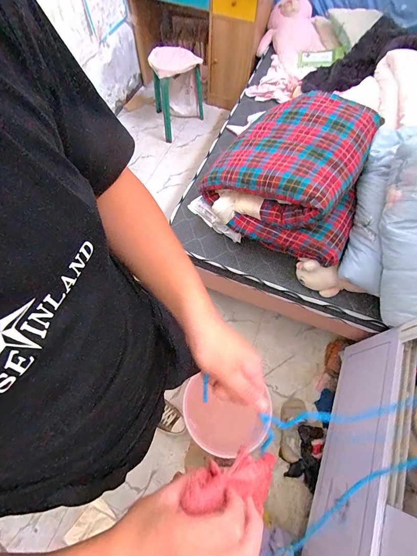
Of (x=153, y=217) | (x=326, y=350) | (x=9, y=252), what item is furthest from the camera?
(x=326, y=350)

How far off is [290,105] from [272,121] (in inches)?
3.30

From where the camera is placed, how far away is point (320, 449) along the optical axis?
1.192 meters

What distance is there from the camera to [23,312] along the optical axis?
21.3 centimetres

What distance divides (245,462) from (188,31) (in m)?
2.487

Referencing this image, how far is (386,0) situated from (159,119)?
1453 millimetres

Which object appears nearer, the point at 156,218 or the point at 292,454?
the point at 156,218

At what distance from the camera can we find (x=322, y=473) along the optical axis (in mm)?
1144

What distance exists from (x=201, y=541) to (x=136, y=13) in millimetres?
2323

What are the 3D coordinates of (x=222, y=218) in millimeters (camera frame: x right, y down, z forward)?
(58, -236, 1144)

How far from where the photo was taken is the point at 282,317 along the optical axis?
58.90 inches

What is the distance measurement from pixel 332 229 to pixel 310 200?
0.775 ft

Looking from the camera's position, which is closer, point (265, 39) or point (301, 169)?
point (301, 169)

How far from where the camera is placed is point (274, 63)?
163.8 centimetres

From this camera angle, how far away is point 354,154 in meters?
0.969

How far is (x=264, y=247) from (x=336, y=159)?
390 mm

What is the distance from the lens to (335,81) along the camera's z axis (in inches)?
60.73

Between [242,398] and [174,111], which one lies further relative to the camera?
[174,111]

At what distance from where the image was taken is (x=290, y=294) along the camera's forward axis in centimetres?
112.1

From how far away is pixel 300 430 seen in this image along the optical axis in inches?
48.74

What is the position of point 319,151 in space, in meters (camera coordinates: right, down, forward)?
(0.365, -0.414, 0.945)

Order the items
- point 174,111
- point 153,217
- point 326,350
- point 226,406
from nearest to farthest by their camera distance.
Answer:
point 153,217 → point 226,406 → point 326,350 → point 174,111

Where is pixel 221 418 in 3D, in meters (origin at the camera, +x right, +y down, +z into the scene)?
(0.051, 0.551, 1.138)
